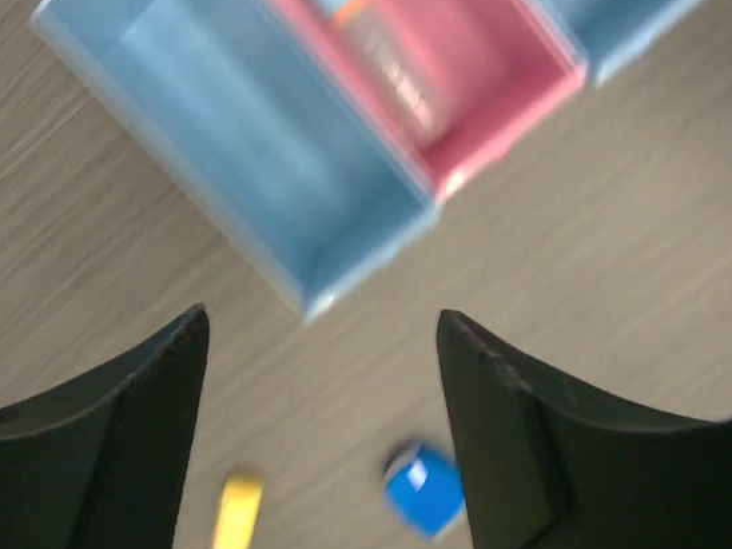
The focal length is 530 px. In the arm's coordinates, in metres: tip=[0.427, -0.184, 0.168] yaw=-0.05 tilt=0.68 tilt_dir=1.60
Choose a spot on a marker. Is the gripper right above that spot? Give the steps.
Marker: pixel (237, 514)
Spot straight below the gripper: (344, 242)
Error right in the picture ≈ -0.067 m
Error up in the picture ≈ -0.179 m
Picture right, in the arm's axes = (cos(yaw), sin(yaw)) = (cos(-0.05), sin(-0.05)) = (0.999, -0.050)
Picture up, in the arm's axes = (-sin(yaw), cos(yaw)) = (0.050, 0.999)
Move = error right × picture right + error up × picture up = -0.067 × (0.999, -0.050) + (-0.179) × (0.050, 0.999) = (-0.076, -0.175) m
New position = tip + move = (0.427, -0.184) + (-0.076, -0.175) = (0.351, -0.359) m
Distance to move = √((-0.076)² + (-0.175)²) = 0.191 m
Lined up (within 0.02 m)? 0.191 ≥ 0.02, so no
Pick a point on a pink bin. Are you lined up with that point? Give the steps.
Pink bin: pixel (473, 74)
Spot straight below the gripper: (344, 242)
Error right in the picture ≈ 0.065 m
Error up in the picture ≈ 0.082 m
Picture right, in the arm's axes = (cos(yaw), sin(yaw)) = (cos(-0.05), sin(-0.05)) = (0.999, -0.050)
Picture up, in the arm's axes = (-sin(yaw), cos(yaw)) = (0.050, 0.999)
Move = error right × picture right + error up × picture up = 0.065 × (0.999, -0.050) + 0.082 × (0.050, 0.999) = (0.069, 0.079) m
New position = tip + move = (0.427, -0.184) + (0.069, 0.079) = (0.496, -0.105) m
Distance to move = √(0.069² + 0.079²) = 0.105 m
Lined up (within 0.02 m)? 0.105 ≥ 0.02, so no
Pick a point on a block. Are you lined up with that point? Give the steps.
Block: pixel (424, 488)
Spot straight below the gripper: (344, 242)
Error right in the picture ≈ 0.047 m
Error up in the picture ≈ -0.153 m
Picture right, in the arm's axes = (cos(yaw), sin(yaw)) = (cos(-0.05), sin(-0.05)) = (0.999, -0.050)
Picture up, in the arm's axes = (-sin(yaw), cos(yaw)) = (0.050, 0.999)
Move = error right × picture right + error up × picture up = 0.047 × (0.999, -0.050) + (-0.153) × (0.050, 0.999) = (0.039, -0.155) m
New position = tip + move = (0.427, -0.184) + (0.039, -0.155) = (0.466, -0.339) m
Distance to move = √(0.039² + (-0.155)²) = 0.160 m
Lined up (within 0.02 m)? 0.160 ≥ 0.02, so no
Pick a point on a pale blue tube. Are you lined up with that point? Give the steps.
Pale blue tube: pixel (359, 20)
Spot straight below the gripper: (344, 242)
Error right in the picture ≈ 0.007 m
Error up in the picture ≈ 0.105 m
Picture right, in the arm's axes = (cos(yaw), sin(yaw)) = (cos(-0.05), sin(-0.05)) = (0.999, -0.050)
Picture up, in the arm's axes = (-sin(yaw), cos(yaw)) = (0.050, 0.999)
Move = error right × picture right + error up × picture up = 0.007 × (0.999, -0.050) + 0.105 × (0.050, 0.999) = (0.012, 0.105) m
New position = tip + move = (0.427, -0.184) + (0.012, 0.105) = (0.439, -0.079) m
Distance to move = √(0.012² + 0.105²) = 0.106 m
Lined up (within 0.02 m)? 0.106 ≥ 0.02, so no
